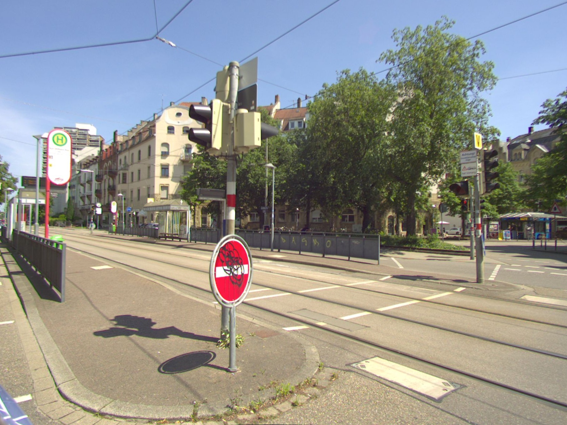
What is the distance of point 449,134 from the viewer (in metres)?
18.6

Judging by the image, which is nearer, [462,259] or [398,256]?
[462,259]

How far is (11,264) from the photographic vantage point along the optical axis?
13.2m

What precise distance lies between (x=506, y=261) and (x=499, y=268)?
4375mm

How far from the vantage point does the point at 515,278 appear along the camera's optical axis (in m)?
11.8

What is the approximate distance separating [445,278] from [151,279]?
30.0 ft

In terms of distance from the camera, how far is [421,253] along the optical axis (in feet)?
65.2

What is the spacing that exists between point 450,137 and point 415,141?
2.70 metres

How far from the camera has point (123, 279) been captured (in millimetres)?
9401

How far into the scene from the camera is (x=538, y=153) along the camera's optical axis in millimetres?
59561

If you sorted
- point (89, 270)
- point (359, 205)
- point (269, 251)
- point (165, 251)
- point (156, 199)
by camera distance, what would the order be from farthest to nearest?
point (156, 199) → point (359, 205) → point (165, 251) → point (269, 251) → point (89, 270)

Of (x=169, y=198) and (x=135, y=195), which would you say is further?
(x=135, y=195)

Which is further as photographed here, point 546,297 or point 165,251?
point 165,251

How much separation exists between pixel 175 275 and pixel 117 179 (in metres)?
64.1

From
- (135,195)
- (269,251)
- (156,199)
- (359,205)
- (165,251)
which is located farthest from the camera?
(135,195)

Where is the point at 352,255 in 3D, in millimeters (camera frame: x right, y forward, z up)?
(2558, 13239, -1572)

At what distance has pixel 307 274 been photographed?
39.3ft

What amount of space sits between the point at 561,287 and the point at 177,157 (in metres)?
54.7

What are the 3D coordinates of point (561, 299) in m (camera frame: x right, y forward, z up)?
(6.15, 8.07, -1.87)

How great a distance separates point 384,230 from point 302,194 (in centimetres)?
2356

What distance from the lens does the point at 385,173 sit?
1813 cm

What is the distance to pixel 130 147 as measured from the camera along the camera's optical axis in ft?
225

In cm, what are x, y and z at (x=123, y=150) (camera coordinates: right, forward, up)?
(-3267, 7108, 1229)
